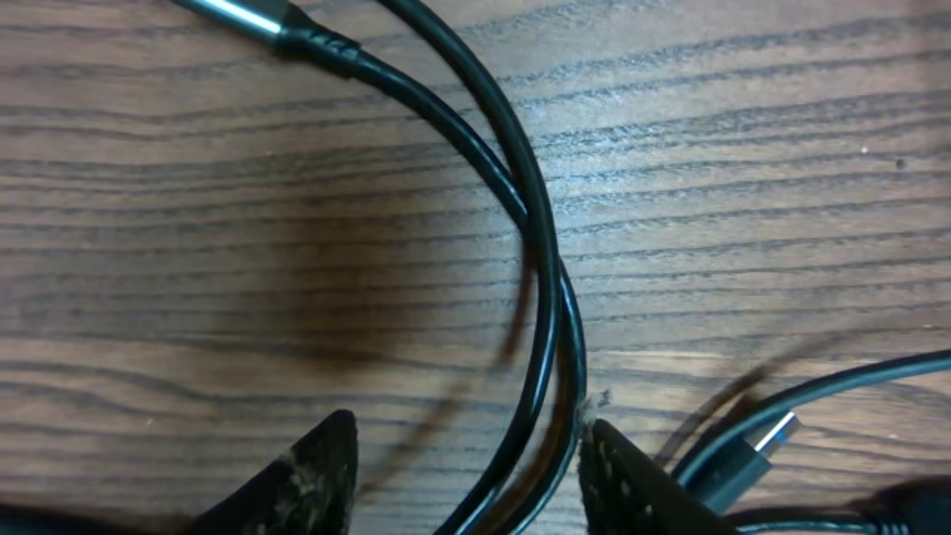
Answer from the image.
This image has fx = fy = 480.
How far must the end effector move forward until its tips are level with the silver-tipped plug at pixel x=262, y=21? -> 43 mm.
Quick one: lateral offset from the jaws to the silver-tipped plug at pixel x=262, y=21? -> Left: 45 mm.
